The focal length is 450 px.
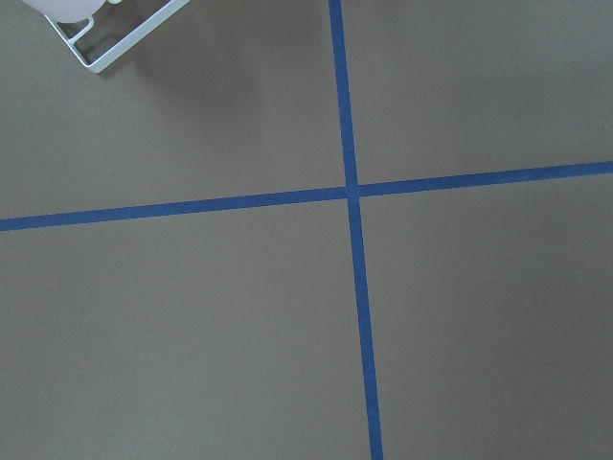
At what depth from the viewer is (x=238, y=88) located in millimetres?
358

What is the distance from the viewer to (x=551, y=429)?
0.350 m

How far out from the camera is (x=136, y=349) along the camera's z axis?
14.33 inches

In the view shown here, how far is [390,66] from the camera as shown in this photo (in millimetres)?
353

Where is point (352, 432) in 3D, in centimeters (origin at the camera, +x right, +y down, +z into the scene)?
(3.7, 16.0, 35.7)

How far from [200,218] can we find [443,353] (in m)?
0.222

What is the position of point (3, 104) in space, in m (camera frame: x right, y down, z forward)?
(-0.251, -0.105, 0.366)

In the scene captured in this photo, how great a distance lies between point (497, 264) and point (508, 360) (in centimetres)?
7.7

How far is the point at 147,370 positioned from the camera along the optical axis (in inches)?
14.33

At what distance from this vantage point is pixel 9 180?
1.201 ft

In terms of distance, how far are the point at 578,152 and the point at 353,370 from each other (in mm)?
246

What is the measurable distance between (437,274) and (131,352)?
255 millimetres

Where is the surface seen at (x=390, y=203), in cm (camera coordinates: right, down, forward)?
(6.6, -2.3, 35.4)

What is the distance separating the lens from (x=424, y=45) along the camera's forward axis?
35.2 centimetres

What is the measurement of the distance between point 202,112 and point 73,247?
0.153 m

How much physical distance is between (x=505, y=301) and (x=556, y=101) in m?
0.162

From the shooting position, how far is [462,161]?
351 millimetres

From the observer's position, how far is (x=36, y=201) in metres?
0.365
